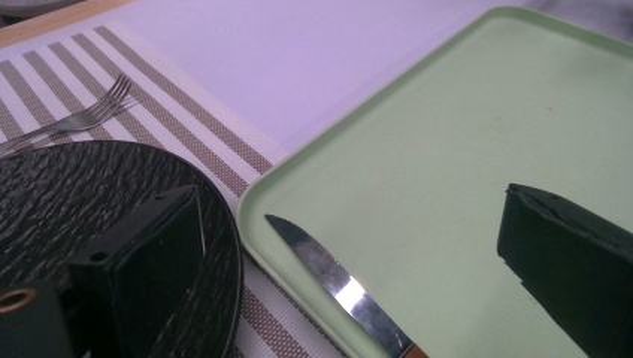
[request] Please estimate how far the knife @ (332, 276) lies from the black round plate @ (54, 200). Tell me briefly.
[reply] 17.3 cm
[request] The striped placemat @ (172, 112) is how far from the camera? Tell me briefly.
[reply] Approximately 26.3 cm.
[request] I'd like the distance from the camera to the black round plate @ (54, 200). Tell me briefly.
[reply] 19.5 cm, roughly.
